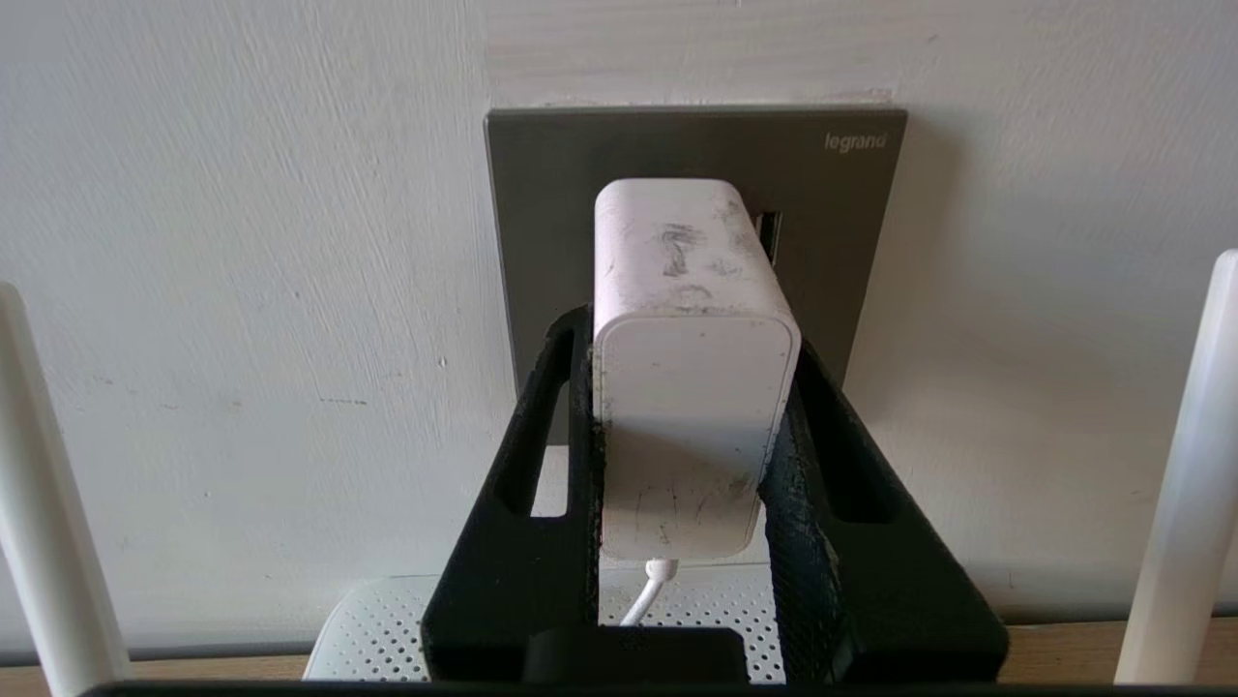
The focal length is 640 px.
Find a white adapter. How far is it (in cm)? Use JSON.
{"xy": [693, 322], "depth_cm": 8.9}
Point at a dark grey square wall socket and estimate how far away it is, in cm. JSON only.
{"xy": [806, 161], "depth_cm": 13.5}
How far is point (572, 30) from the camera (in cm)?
13.2
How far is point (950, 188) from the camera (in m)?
0.149
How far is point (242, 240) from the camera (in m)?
0.150
